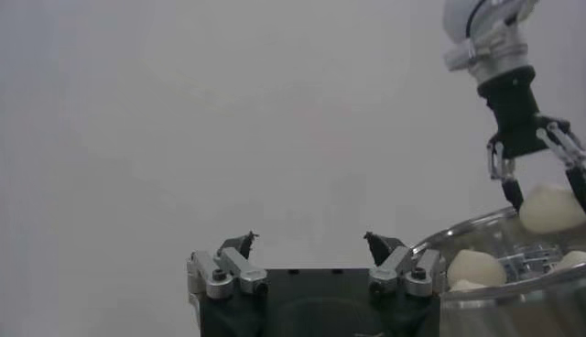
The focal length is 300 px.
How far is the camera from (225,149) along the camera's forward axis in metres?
0.691

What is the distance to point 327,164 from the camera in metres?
0.711

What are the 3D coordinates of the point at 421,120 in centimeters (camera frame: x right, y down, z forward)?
(31.9, -13.1, 74.7)

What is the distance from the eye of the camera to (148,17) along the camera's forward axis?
0.696 metres

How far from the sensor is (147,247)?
25.89 inches

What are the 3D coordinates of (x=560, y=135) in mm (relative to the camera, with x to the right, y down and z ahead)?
(335, -47, 375)

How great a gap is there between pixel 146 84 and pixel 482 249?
74.9cm

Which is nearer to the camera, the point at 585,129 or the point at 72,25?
the point at 72,25

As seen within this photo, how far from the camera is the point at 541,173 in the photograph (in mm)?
763

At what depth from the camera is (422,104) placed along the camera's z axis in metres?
0.752

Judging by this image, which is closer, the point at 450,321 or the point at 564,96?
the point at 450,321

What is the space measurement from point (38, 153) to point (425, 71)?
0.920 meters

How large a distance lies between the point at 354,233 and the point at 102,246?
1.834 feet

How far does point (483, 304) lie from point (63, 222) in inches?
30.13

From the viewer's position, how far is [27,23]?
66.6 centimetres

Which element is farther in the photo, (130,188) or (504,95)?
(130,188)

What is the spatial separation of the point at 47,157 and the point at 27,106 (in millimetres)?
120

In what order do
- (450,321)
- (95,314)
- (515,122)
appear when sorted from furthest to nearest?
1. (95,314)
2. (515,122)
3. (450,321)

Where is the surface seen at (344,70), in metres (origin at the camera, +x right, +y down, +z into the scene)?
(0.127, -0.251, 0.740)

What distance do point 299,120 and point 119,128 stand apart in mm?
408

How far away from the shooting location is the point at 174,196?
67.2cm

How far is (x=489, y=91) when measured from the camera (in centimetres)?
42.5

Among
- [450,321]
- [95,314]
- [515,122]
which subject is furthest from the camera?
[95,314]
